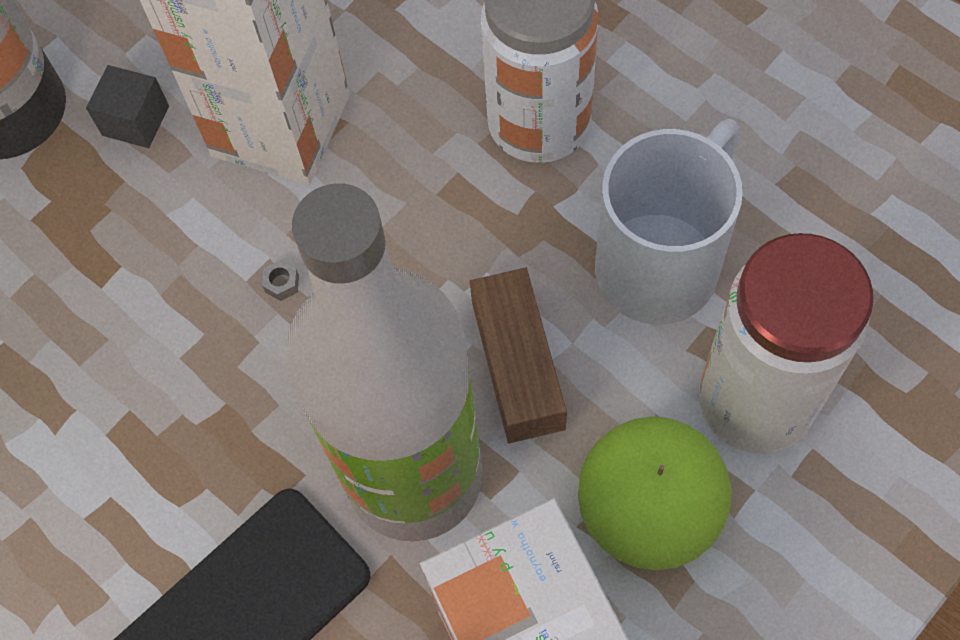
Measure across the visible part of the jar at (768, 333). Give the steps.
Actual span: about 6.3 cm
Edges: (725, 307), (839, 377)
Apparent span = sqrt((839 - 725)^2 + (377 - 307)^2) = 134 px
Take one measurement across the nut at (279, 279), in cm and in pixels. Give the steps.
Actual span: about 2.2 cm
Edges: (263, 288), (297, 271)
Apparent span = sqrt((297 - 263)^2 + (288 - 271)^2) = 38 px
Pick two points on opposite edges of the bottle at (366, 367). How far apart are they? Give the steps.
Actual span: about 7.4 cm
Edges: (299, 401), (460, 321)
Apparent span = sqrt((460 - 299)^2 + (401 - 321)^2) = 180 px
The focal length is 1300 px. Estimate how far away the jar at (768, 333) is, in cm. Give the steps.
Depth = focal length * actual span / apparent span = 1300 * 6.3 / 134 = 61.1 cm
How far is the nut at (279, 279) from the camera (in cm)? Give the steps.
Depth = focal length * actual span / apparent span = 1300 * 2.2 / 38 = 75.3 cm
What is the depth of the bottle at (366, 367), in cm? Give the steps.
Depth = focal length * actual span / apparent span = 1300 * 7.4 / 180 = 53.4 cm
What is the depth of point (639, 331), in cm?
74.3
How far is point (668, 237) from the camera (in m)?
0.76
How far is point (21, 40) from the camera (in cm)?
74.9
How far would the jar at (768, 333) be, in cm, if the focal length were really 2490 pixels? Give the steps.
Depth = focal length * actual span / apparent span = 2490 * 6.3 / 134 = 117.1 cm
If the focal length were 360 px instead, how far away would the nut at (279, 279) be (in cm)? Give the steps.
Depth = focal length * actual span / apparent span = 360 * 2.2 / 38 = 20.8 cm
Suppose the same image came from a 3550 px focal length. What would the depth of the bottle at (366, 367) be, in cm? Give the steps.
Depth = focal length * actual span / apparent span = 3550 * 7.4 / 180 = 145.9 cm
